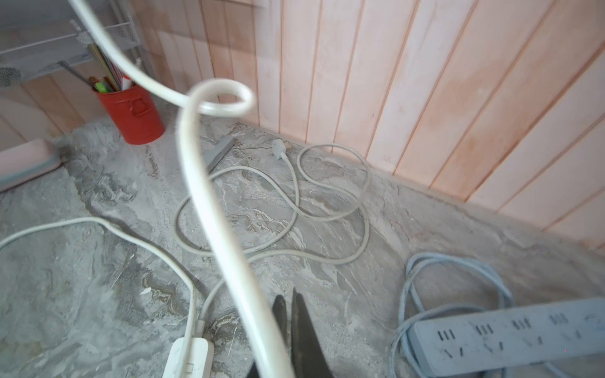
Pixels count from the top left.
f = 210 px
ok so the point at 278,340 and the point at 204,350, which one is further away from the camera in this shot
point at 204,350
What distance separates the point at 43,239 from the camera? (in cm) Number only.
33.6
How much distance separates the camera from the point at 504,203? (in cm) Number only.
37.7
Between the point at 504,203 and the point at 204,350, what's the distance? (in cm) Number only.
51.7
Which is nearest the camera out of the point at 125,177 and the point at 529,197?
point at 529,197
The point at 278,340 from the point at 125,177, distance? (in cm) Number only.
49.1
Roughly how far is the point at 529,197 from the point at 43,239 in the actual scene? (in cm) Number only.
79.7
